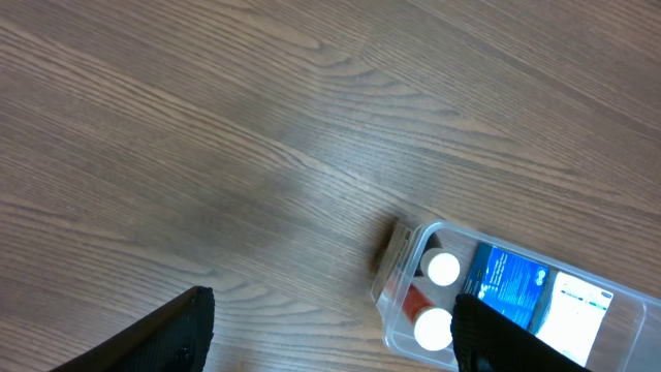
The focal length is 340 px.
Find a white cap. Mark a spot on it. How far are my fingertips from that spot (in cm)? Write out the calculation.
Where the fingertips would meet: at (328, 305), depth ≈ 9.5 cm
White cap: at (432, 334), depth ≈ 27.0 cm
Ahead = object depth - fingertip depth = 27.0 - 9.5 = 17.5 cm
Right of the fingertips ≈ 8.2 cm
Down from the fingertips ≈ 8.5 cm
Total distance = √(ahead² + right² + down²) = √(17.5² + 8.2² + 8.5²) = 21.1 cm
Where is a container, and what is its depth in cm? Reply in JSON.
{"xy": [623, 347], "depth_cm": 46.6}
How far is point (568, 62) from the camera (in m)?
0.426
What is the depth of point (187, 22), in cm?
35.7
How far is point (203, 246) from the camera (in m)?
0.374
